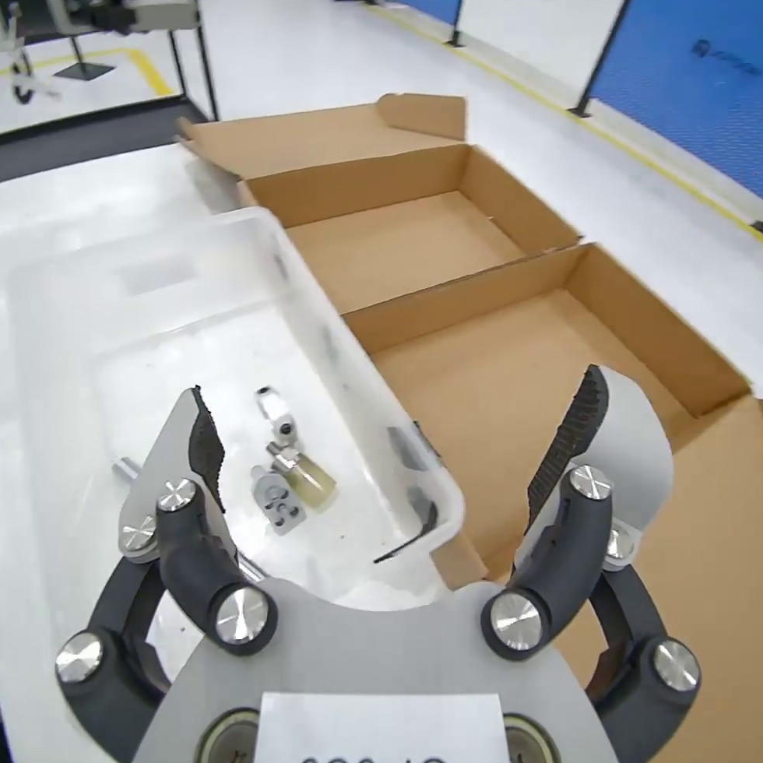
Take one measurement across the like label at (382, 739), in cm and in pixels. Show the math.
True size ≈ 3.3 cm
Endpoints: (256, 739), (505, 739)
Size in pixels = 505 − 256 = 249 px
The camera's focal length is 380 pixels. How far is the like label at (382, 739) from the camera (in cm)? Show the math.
Depth = focal length × true size ÷ size in pixels = 380 × 3.3 ÷ 249 = 5.0 cm
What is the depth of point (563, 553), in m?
0.07
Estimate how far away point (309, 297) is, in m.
0.30
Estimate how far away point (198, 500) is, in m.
0.08
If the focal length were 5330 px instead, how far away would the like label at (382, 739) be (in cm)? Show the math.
Depth = focal length × true size ÷ size in pixels = 5330 × 3.3 ÷ 249 = 70.6 cm
